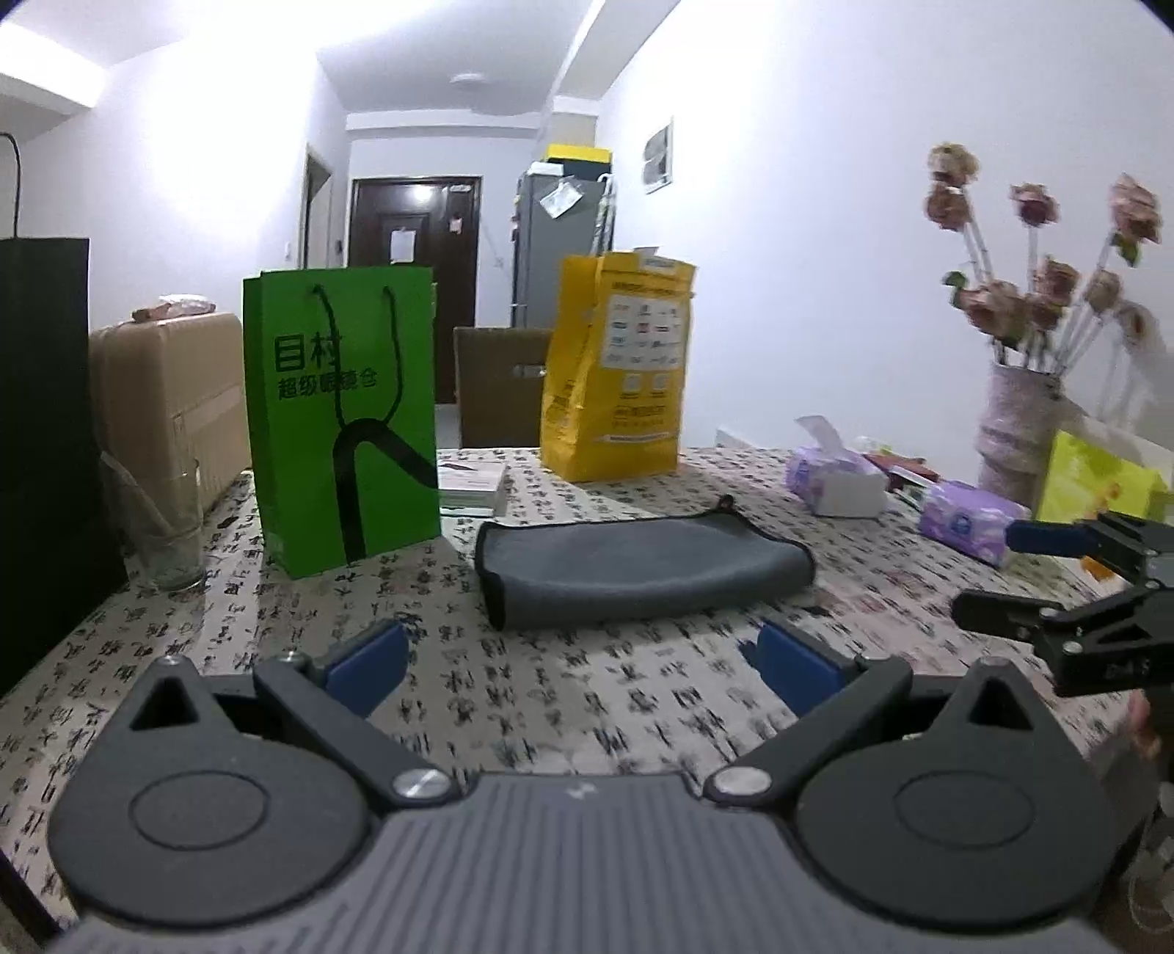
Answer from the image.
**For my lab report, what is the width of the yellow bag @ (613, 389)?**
7.5 inches

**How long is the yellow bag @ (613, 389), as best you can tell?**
Best guess, 12.0 inches.

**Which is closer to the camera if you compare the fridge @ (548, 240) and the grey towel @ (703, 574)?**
the grey towel

